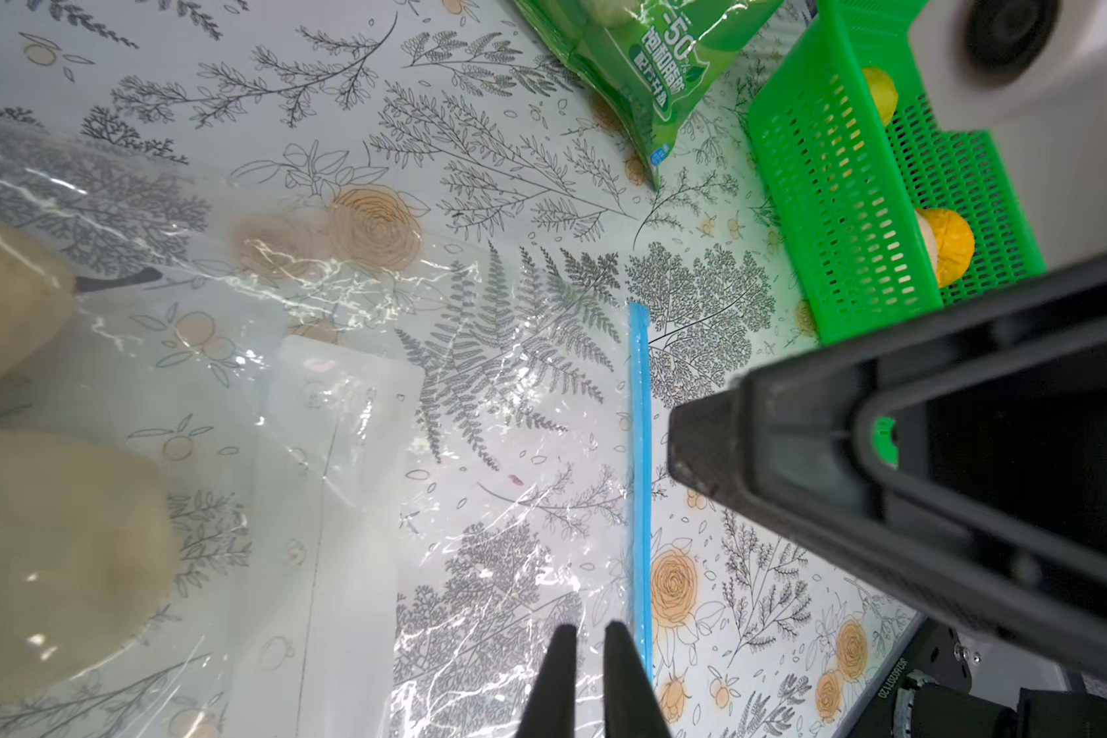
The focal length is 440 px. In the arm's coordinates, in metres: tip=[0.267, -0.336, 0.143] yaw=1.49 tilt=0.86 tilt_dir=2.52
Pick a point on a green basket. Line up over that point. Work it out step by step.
Green basket: pixel (851, 174)
Going straight down, the gripper lands at: (442, 573)
Offset right in the image ≈ 0.236 m
Offset up in the image ≈ 0.233 m
Image right, in the arm's axes = (cos(yaw), sin(yaw)) = (cos(1.49), sin(1.49)) = (0.081, 0.997)
Image up, in the arm's axes = (-sin(yaw), cos(yaw)) = (-0.997, 0.081)
Move = offset right · image right + offset up · image up = 0.236 · (0.081, 0.997) + 0.233 · (-0.997, 0.081) = (-0.213, 0.254) m
Goal = tip + move = (0.267, -0.336) + (-0.213, 0.254) = (0.054, -0.082) m
Distance to move = √((-0.213)² + 0.254²) = 0.331 m
Lined up to begin with (within 0.02 m)? 0.331 ≥ 0.02, so no
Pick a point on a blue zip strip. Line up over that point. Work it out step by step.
Blue zip strip: pixel (640, 382)
Going straight down, the gripper lands at: (442, 573)
Offset right in the image ≈ 0.111 m
Offset up in the image ≈ 0.095 m
Image right, in the arm's axes = (cos(yaw), sin(yaw)) = (cos(1.49), sin(1.49)) = (0.081, 0.997)
Image up, in the arm's axes = (-sin(yaw), cos(yaw)) = (-0.997, 0.081)
Move = offset right · image right + offset up · image up = 0.111 · (0.081, 0.997) + 0.095 · (-0.997, 0.081) = (-0.086, 0.118) m
Goal = tip + move = (0.267, -0.336) + (-0.086, 0.118) = (0.181, -0.218) m
Distance to move = √((-0.086)² + 0.118²) = 0.146 m
Lined up to begin with (within 0.02 m)? 0.146 ≥ 0.02, so no
